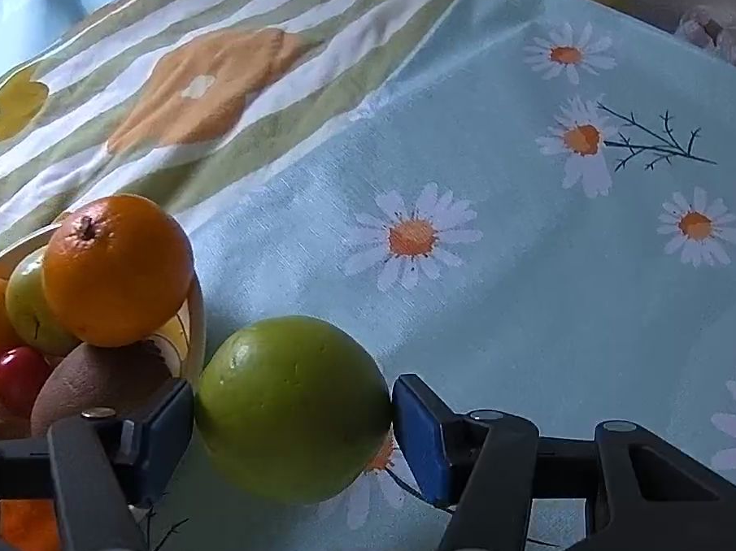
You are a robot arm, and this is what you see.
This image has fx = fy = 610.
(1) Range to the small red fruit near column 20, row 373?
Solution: Its depth is about 25.4 centimeters.
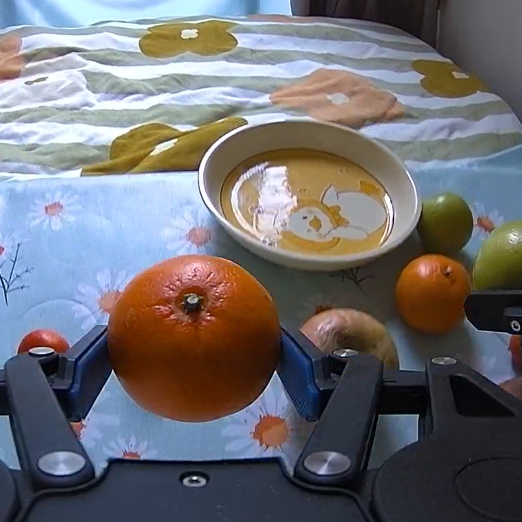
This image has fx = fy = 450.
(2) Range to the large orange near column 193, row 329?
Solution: Its depth is about 12.1 centimeters.
